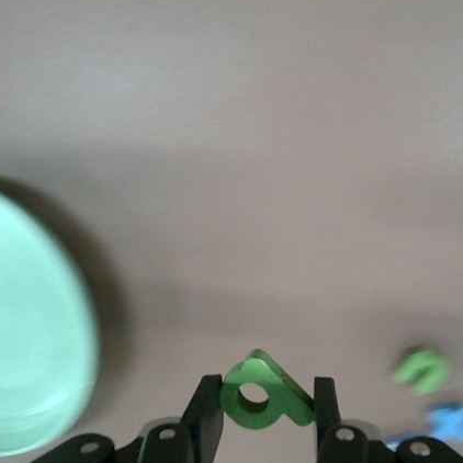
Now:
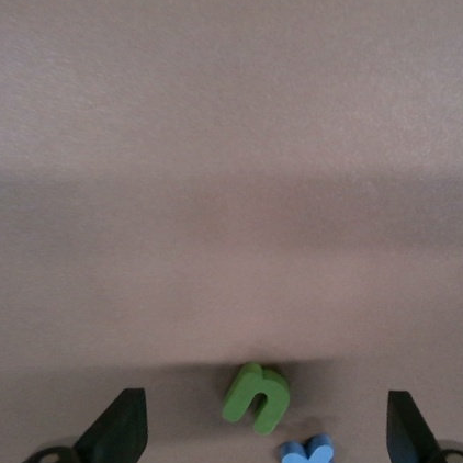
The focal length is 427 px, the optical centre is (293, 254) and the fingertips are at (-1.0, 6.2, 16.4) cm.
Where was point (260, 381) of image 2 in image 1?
[428, 358]
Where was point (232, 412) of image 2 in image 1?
[400, 376]
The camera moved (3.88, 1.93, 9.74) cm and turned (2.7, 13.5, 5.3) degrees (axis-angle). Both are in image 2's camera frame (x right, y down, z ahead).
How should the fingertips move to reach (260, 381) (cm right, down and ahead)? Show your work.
In image 1: (428, 358)
Lens distortion: small
With the camera's turn undone = (428, 358) rotated by (-2.7, -13.5, -5.3) degrees = (334, 366)
Disparity in x = 334 - 260 = 74 px
Pixels from centre = 334 - 293 = 41 px
Depth = (focal length * move right - pixels from centre * move ahead) / disparity = (427 * 3.88 - 41 * 9.74) / 74 = (1656.76 - 399.34) / 74 = 1257.42 / 74 = 17.0 cm
Right of the camera = (x - centre x) * depth / focal length = (260 - 293) * 17.0 / 427 = -1.3 cm
Down from the camera = (y - centre y) * depth / focal length = (381 - 254) * 17.0 / 427 = 5.1 cm
Offset = (right, down, depth) - fingertips = (-1.3, 5.1, 17.0) - (-1.0, 6.2, 16.4) = (-0.3, -1.1, 0.6) cm
Between the fingers? maybe
